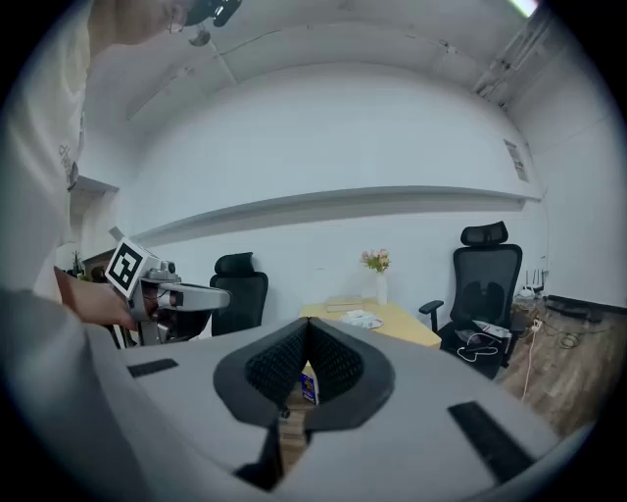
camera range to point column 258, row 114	977 mm
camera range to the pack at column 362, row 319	627 mm
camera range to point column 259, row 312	892 mm
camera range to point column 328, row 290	1048 mm
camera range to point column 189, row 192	1011 mm
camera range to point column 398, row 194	1014 mm
